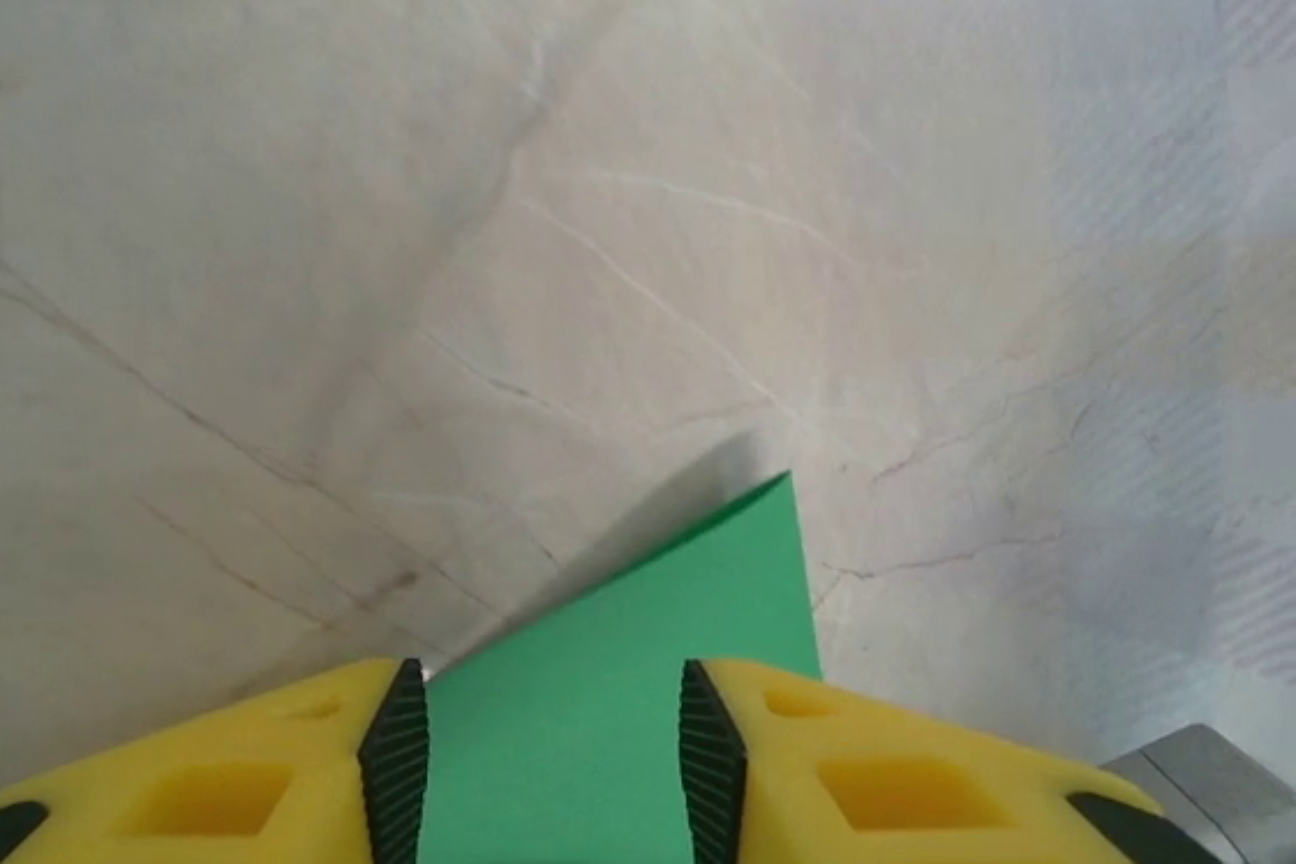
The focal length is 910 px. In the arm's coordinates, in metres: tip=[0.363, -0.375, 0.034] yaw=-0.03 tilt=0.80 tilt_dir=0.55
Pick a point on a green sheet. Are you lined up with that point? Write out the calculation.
Green sheet: at (553, 768)
Spot straight below the gripper: (479, 669)
Gap right in the image ~ 0.011 m
Gap up in the image ~ -0.015 m
Image right, in the arm's axes = (cos(yaw), sin(yaw)) = (cos(-0.03), sin(-0.03)) = (1.000, -0.030)
Image up, in the arm's axes = (-sin(yaw), cos(yaw)) = (0.030, 1.000)
Move = gap right * image right + gap up * image up = 0.011 * (1.000, -0.030) + (-0.015) * (0.030, 1.000) = (0.011, -0.015) m
New position = tip + move = (0.363, -0.375) + (0.011, -0.015) = (0.374, -0.390) m
Distance to move = sqrt(0.011**2 + (-0.015)**2) = 0.019 m
Lined up (within 0.02 m)? 0.019 < 0.02, so yes
